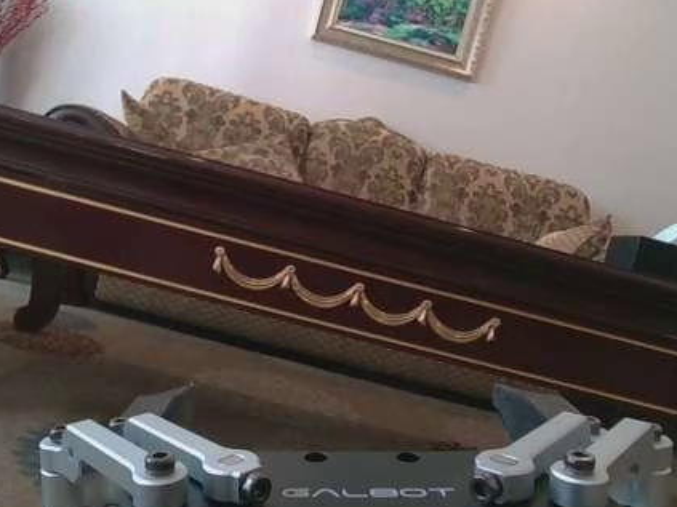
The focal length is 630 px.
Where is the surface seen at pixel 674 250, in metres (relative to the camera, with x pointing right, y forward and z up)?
(0.625, 1.183, 0.006)

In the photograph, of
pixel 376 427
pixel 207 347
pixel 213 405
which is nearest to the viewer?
pixel 213 405

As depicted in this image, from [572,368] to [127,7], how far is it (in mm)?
2773

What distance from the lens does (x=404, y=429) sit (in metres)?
1.68

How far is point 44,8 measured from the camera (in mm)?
2938

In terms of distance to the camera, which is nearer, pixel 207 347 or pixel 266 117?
pixel 207 347

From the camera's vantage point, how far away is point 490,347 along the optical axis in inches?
38.96

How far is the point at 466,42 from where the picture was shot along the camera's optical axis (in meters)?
3.05

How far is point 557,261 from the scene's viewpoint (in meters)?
0.95

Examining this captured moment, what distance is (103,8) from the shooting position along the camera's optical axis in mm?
2965

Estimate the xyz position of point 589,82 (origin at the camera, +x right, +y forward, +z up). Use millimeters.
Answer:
(1221, 3082, 834)

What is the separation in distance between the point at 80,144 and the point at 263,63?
7.306ft

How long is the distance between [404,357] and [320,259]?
4.074 feet

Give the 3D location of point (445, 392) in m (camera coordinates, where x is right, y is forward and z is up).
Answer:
(0.368, 2.173, -0.480)

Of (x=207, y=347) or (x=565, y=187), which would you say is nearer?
(x=207, y=347)

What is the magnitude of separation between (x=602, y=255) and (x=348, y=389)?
108.2 centimetres

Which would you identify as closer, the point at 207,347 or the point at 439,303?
the point at 439,303

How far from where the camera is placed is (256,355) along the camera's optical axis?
2093 millimetres

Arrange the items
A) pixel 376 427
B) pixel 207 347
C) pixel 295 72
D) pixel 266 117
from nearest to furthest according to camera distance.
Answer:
pixel 376 427
pixel 207 347
pixel 266 117
pixel 295 72

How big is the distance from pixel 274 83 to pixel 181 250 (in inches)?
87.34

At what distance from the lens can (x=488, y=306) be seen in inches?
38.63

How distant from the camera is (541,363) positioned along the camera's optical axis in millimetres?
995

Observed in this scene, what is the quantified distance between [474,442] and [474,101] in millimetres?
1854
